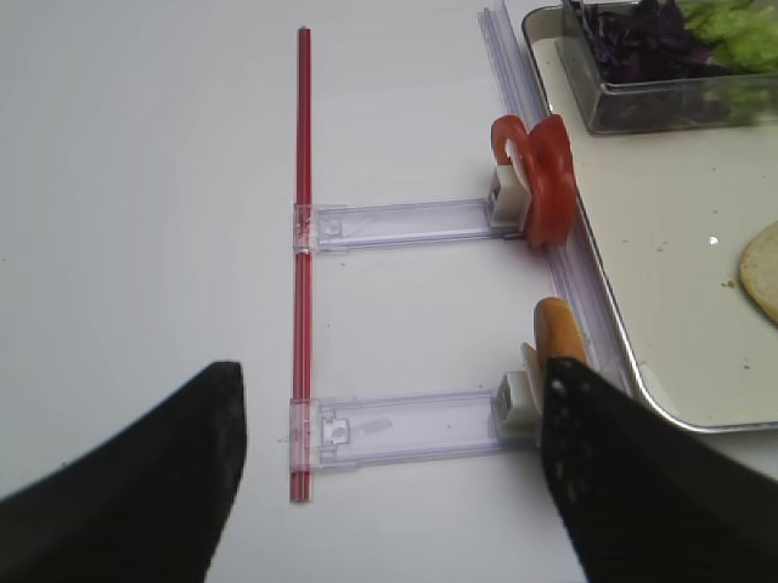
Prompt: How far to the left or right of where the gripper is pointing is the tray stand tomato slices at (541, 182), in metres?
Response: 0.091 to the right

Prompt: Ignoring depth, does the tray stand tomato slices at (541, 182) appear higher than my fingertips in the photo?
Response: yes

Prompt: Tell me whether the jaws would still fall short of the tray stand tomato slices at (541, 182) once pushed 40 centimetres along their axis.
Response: no

